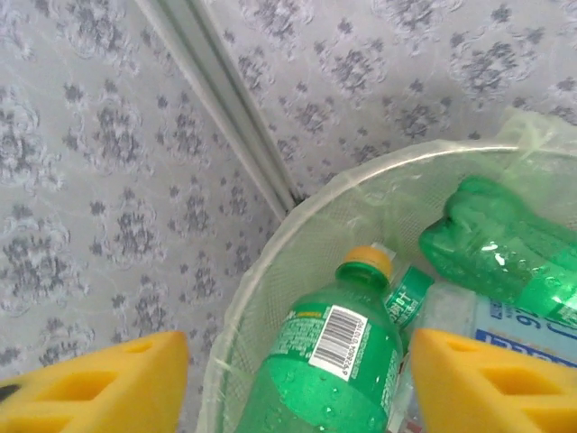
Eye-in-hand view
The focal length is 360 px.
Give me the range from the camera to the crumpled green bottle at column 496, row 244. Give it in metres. 0.185 m.
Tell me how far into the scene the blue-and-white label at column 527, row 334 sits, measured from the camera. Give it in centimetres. 14.5 cm.
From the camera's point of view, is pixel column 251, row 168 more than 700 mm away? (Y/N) N.
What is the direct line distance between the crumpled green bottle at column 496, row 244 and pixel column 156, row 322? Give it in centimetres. 31.6 cm.
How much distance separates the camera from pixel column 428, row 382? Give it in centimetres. 8.1 cm.
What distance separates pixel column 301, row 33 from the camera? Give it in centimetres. 31.5 cm.
